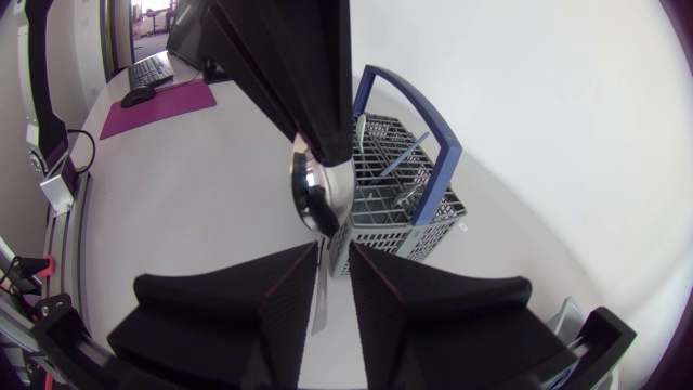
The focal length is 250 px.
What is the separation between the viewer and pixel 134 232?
0.894 feet

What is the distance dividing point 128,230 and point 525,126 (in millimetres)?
844

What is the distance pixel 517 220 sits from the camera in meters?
0.456

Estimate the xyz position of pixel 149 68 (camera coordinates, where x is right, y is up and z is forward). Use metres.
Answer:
(-0.749, 0.457, 0.698)

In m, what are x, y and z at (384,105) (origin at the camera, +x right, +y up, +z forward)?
(0.154, 0.245, 0.748)

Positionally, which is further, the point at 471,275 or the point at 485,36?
the point at 485,36

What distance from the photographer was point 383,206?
242 millimetres

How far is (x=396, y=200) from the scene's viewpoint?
0.813ft

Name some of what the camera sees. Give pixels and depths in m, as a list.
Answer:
- blue handle (434,119): 0.199 m
- metal spoon (311,195): 0.096 m

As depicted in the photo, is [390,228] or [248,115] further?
[248,115]

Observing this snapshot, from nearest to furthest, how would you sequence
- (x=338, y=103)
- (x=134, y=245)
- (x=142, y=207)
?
(x=338, y=103) → (x=134, y=245) → (x=142, y=207)

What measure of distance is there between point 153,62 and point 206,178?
2.852 ft

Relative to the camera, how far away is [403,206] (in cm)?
24.6

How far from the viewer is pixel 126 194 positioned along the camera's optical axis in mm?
314

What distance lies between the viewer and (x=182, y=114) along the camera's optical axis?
523 mm

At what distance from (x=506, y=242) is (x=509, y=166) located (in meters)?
0.248

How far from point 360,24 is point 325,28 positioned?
920mm

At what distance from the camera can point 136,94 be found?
51.3 cm
